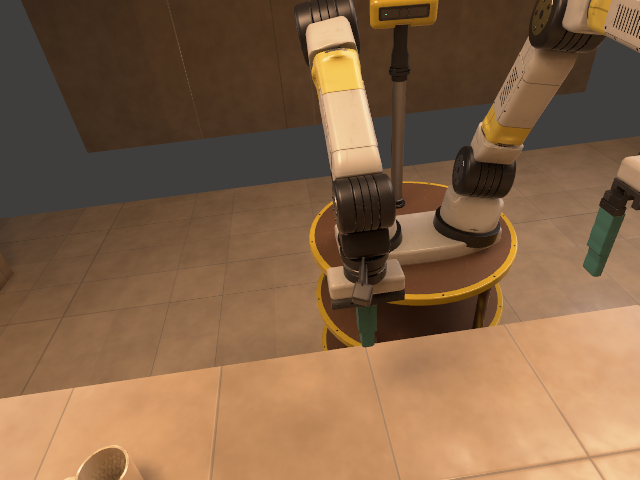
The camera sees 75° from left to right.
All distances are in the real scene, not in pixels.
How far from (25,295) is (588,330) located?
2881mm

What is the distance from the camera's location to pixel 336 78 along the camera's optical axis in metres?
0.591

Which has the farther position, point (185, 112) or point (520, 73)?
point (185, 112)

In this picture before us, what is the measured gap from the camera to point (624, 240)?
2.483 m

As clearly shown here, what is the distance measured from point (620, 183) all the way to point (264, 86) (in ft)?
13.373

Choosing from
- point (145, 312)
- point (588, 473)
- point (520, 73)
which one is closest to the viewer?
point (588, 473)

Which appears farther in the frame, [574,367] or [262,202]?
[262,202]

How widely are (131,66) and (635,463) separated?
446.7 centimetres

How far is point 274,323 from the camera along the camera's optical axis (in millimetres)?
2176

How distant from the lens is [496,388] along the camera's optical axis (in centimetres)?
76.8

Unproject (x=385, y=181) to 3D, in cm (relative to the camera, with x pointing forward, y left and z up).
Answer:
(52.7, -8.3, 7.4)

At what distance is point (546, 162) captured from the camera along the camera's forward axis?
3.354 meters

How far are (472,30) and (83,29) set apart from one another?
11.914 feet

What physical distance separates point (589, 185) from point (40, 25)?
4.693m

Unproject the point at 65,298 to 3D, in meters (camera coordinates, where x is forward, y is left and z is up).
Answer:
(2.482, 1.510, -0.347)

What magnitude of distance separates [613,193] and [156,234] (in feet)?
9.515

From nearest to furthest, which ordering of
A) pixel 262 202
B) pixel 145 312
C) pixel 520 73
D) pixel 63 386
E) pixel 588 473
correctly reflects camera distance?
pixel 588 473 → pixel 520 73 → pixel 63 386 → pixel 145 312 → pixel 262 202

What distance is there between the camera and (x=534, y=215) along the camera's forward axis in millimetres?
2770

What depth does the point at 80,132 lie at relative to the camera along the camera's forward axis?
13.910 feet

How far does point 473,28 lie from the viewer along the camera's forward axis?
13.449 ft

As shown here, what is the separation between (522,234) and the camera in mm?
2613

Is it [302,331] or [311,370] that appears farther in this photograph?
[302,331]

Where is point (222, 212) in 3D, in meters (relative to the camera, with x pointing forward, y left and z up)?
(3.143, 0.733, 0.207)
